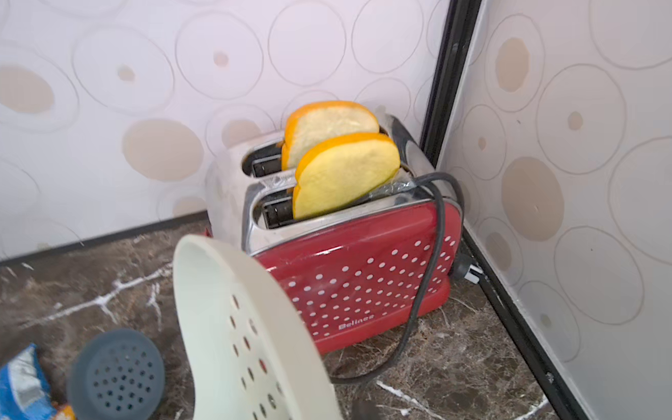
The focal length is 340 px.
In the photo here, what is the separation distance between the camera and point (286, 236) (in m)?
0.287

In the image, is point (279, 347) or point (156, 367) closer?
point (279, 347)

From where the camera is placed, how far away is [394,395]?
380 millimetres

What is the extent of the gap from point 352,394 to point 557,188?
1.064 ft

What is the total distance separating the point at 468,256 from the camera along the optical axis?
0.444m

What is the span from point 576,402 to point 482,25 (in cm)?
46.4

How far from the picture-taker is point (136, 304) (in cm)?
45.9

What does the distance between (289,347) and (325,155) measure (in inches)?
9.13

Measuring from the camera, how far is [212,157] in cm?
53.5

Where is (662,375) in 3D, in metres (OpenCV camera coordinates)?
(0.313, 0.148, 0.314)

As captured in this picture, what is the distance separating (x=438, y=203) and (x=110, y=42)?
0.394 meters

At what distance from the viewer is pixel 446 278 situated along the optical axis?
0.433 metres

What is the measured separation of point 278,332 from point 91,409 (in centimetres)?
42.1

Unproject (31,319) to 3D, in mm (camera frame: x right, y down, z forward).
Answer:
(-400, 135, 448)

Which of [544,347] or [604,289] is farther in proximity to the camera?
[544,347]

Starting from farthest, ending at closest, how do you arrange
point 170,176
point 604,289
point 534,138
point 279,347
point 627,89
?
point 170,176 > point 534,138 > point 604,289 > point 627,89 > point 279,347

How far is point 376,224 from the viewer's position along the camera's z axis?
29.5cm

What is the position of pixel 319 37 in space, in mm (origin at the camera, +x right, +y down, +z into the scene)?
(-21, -209, 459)

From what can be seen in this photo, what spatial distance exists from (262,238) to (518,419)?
0.333 meters

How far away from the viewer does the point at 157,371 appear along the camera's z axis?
14.77 inches

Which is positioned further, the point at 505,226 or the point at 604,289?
the point at 505,226

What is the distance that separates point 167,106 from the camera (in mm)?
462

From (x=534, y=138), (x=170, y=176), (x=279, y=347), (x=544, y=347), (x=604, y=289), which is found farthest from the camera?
(x=170, y=176)
